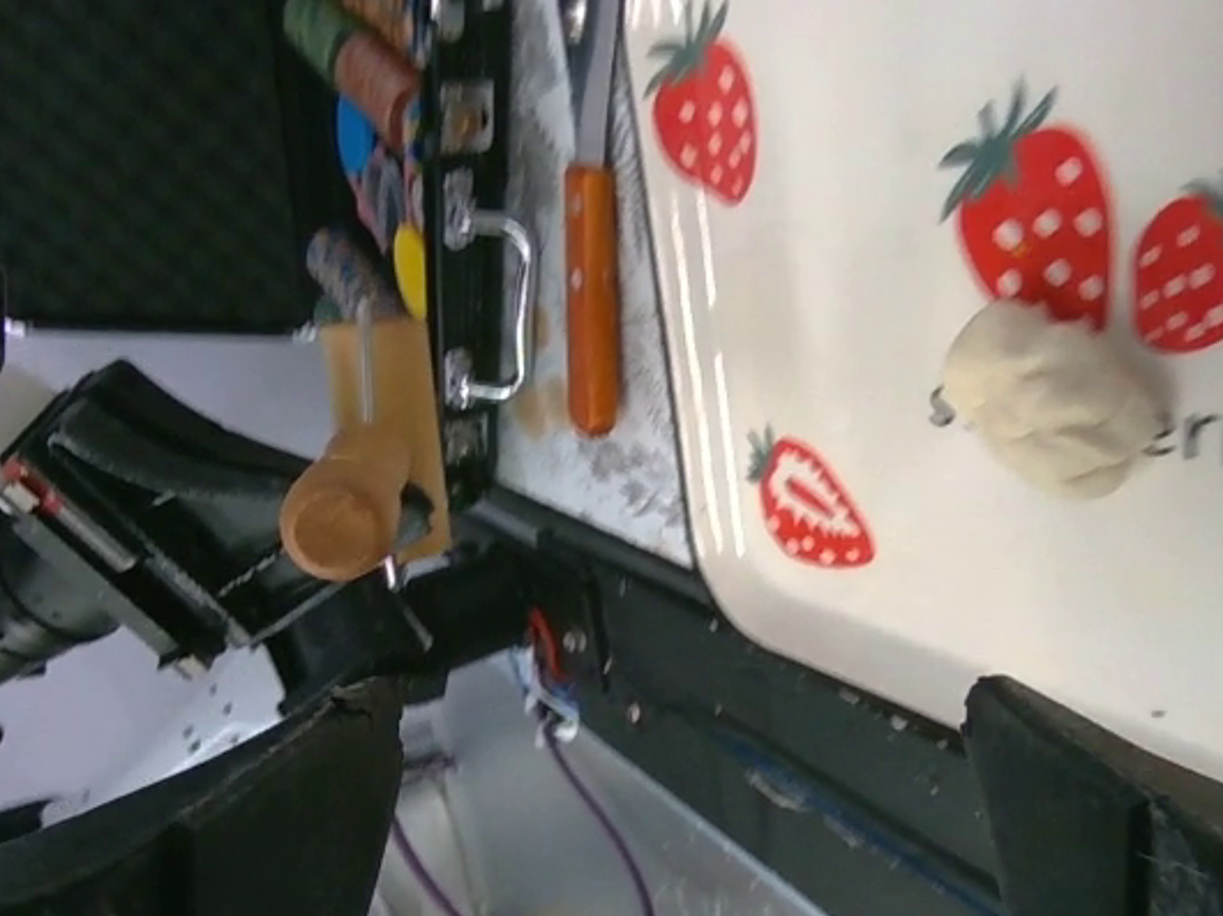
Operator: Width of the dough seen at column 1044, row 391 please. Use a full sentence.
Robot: A grasp on the dough seen at column 1044, row 391 requires a jaw opening of about 3.6 centimetres.
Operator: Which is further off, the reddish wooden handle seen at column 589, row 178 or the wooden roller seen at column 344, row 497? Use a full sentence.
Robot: Checking the reddish wooden handle seen at column 589, row 178 against the wooden roller seen at column 344, row 497, the farther from the camera turns out to be the reddish wooden handle.
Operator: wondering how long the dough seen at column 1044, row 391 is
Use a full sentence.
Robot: From one end to the other, the dough seen at column 1044, row 391 is roughly 5.1 centimetres.
